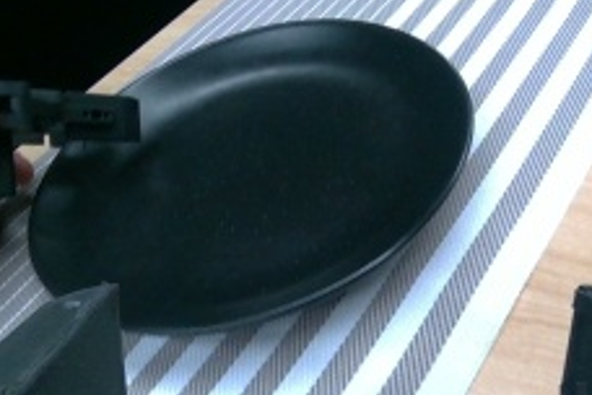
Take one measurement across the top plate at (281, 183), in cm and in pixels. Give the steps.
Real size ≈ 20.3 cm
Opposite edges: (36, 269), (463, 86)
Size in the image = √((463 - 36)² + (269 - 86)²) = 465 px
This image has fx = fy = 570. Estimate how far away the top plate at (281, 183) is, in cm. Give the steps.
Depth = focal length · real size / size in the image = 570 · 20.3 / 465 = 24.9 cm
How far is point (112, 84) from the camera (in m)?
0.40
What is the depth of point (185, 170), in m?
0.29
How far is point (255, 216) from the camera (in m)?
0.26
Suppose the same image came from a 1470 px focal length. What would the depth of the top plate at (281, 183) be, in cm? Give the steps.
Depth = focal length · real size / size in the image = 1470 · 20.3 / 465 = 64.2 cm
